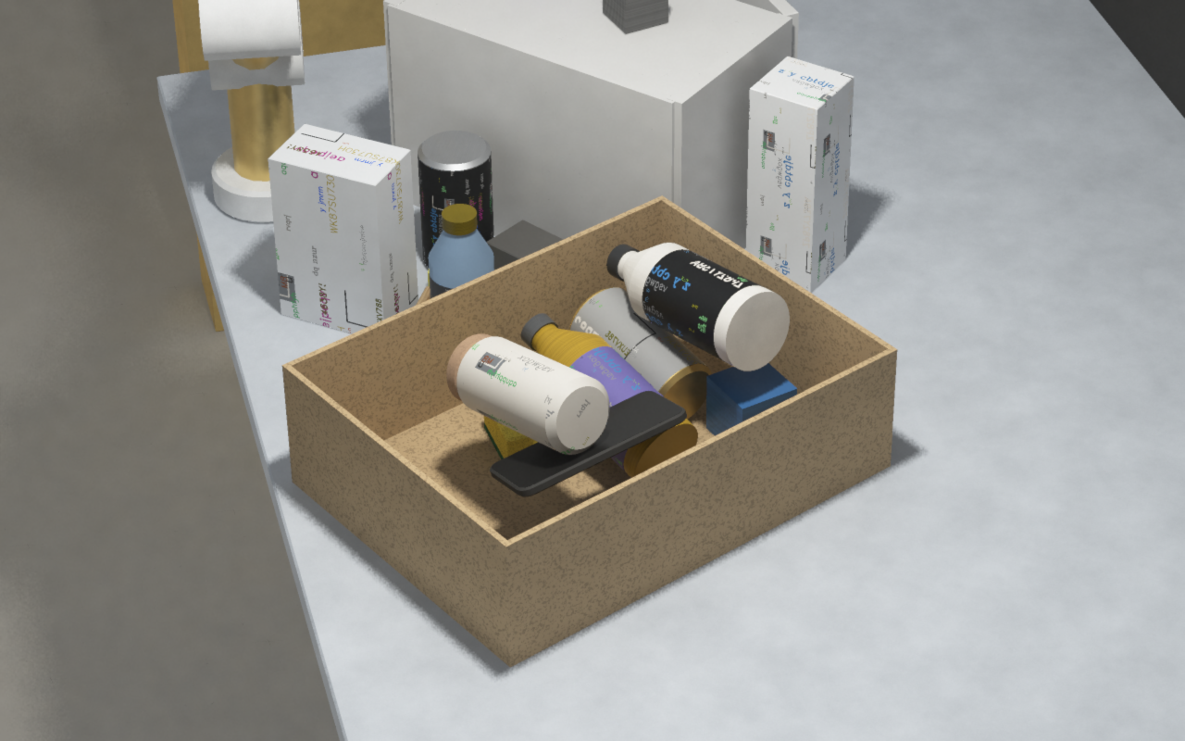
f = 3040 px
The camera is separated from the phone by 2.39 meters.
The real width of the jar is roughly 0.06 meters.
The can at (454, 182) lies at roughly 2.71 meters from the camera.
